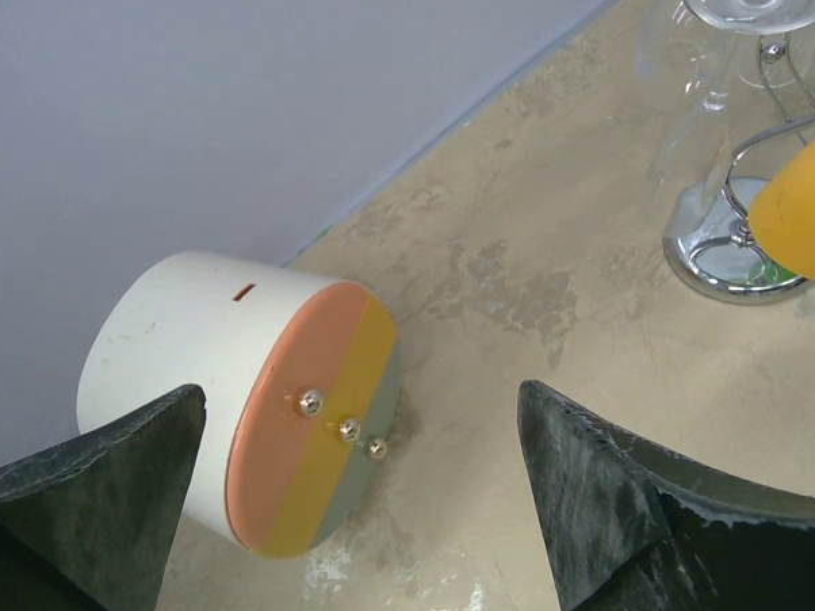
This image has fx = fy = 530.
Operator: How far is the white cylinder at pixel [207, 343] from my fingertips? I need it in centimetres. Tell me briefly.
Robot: 26.1 cm.
